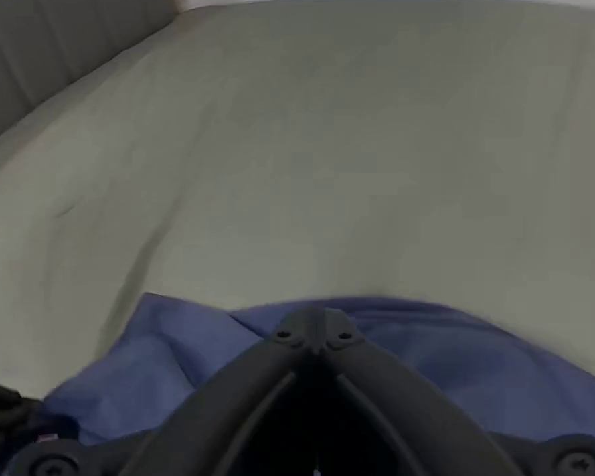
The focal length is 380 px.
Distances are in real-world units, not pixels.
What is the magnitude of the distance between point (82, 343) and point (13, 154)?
0.549m

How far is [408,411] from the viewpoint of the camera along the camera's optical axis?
0.069 m

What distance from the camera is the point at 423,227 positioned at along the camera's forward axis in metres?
0.325

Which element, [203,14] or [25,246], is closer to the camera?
[25,246]

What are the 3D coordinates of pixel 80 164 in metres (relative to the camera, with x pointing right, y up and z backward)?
(-0.339, 0.099, -0.527)

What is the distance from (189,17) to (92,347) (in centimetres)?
106.3

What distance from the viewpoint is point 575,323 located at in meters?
0.232

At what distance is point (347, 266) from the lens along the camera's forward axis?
1.041ft

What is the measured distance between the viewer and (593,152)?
0.323 meters

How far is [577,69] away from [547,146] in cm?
22.0

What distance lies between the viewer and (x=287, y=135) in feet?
1.502

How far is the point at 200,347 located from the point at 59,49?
0.926m

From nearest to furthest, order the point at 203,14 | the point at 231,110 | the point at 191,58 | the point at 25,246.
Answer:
the point at 25,246, the point at 231,110, the point at 191,58, the point at 203,14

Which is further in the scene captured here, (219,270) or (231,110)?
(231,110)

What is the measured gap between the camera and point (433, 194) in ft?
1.134

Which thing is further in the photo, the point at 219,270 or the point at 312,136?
the point at 312,136

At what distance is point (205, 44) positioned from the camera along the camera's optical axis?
77.4 centimetres

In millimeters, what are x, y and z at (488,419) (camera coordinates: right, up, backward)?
(115, -119, -206)

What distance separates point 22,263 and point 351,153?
1.407 feet

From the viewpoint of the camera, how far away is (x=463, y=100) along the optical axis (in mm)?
430

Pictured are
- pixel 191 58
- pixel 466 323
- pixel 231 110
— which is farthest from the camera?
pixel 191 58

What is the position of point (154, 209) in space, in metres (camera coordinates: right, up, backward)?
(-0.163, 0.028, -0.417)

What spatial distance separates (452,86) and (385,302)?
1.099ft
